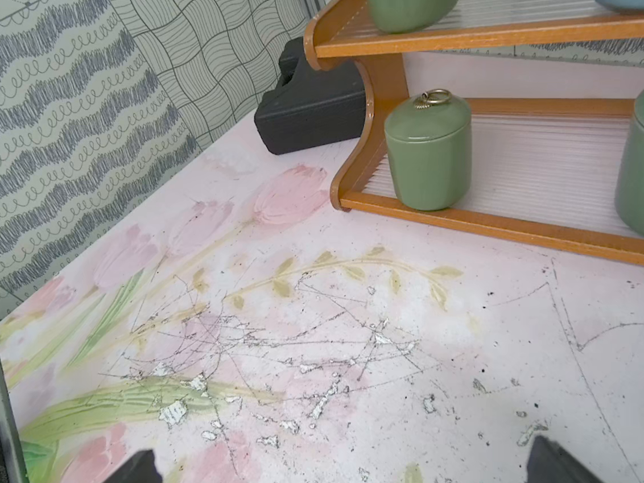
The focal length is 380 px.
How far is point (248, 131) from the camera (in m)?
0.64
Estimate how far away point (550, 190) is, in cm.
35.5
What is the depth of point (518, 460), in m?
0.24
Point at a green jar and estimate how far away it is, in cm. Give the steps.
Position in the image: (428, 125)
Edge pixels: (388, 151), (470, 149)
Span in the image = √((470 − 388)² + (151 − 149)²) = 82 px
Real span ≈ 7.0 cm
Distance from the camera = focal length × real span ÷ span in the image = 380 × 7.0 ÷ 82 = 32.4 cm
